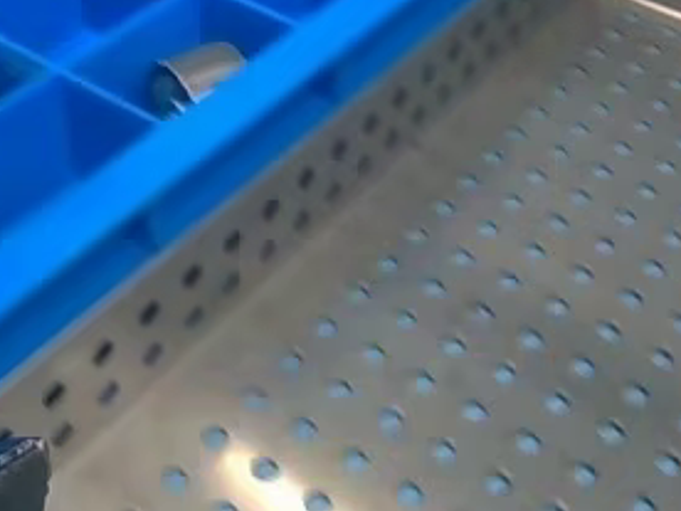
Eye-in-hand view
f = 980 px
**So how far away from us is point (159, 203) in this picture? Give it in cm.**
22.1

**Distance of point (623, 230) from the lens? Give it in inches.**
12.3

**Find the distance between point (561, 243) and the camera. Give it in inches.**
12.0

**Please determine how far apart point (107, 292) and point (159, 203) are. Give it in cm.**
2.3

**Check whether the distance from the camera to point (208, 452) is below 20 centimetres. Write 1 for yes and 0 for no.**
0

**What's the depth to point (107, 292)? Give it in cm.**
21.8

